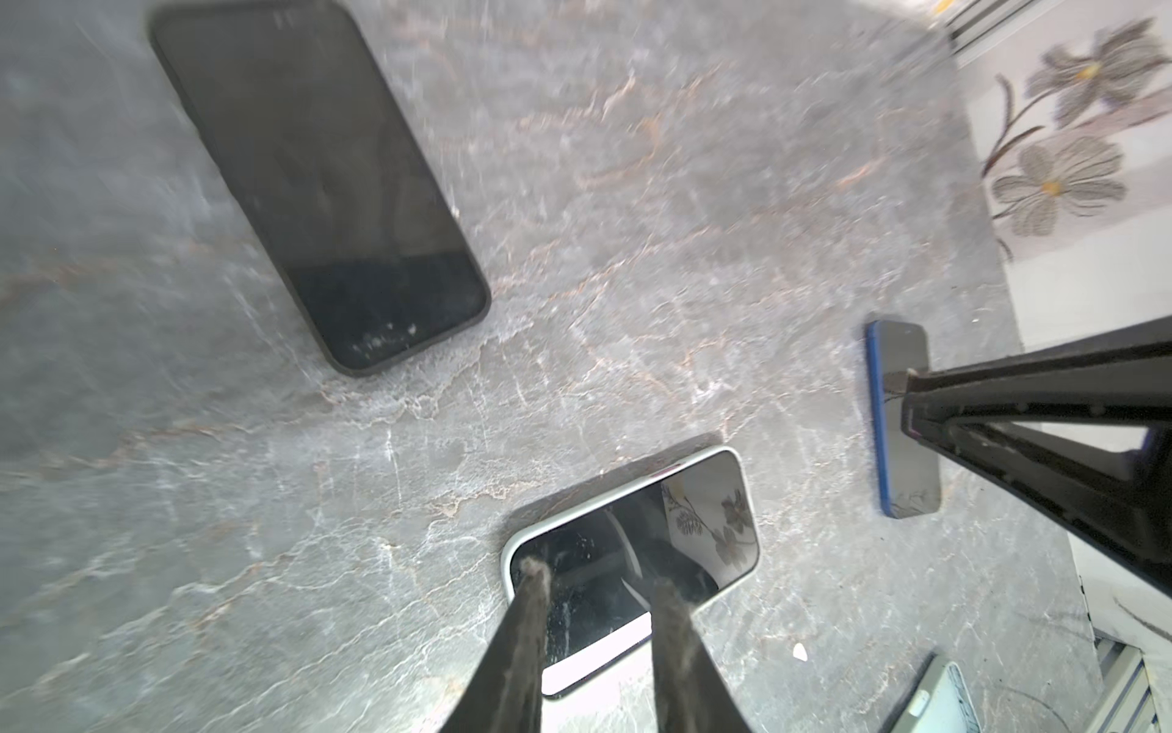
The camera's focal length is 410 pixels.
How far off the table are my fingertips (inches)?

4.5

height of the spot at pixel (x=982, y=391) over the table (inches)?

5.5

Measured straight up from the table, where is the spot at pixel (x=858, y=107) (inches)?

0.0

